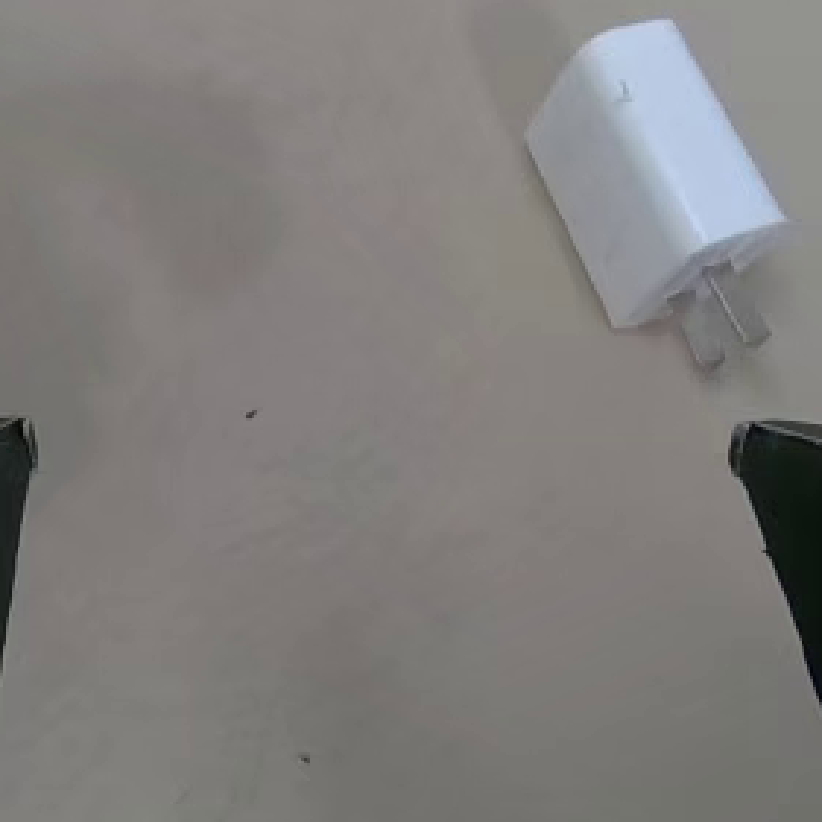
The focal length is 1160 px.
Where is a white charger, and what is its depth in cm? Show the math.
Position in the image: (671, 212)
Edge pixels: (575, 241), (748, 155)
Size in pixels = sqrt((748 - 575)^2 + (241 - 155)^2) = 193 px
True size ≈ 3.5 cm
Distance = focal length * true size / size in pixels = 1160 * 3.5 / 193 = 21.0 cm
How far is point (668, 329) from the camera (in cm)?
23.2
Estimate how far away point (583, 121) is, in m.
0.220
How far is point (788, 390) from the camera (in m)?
0.231
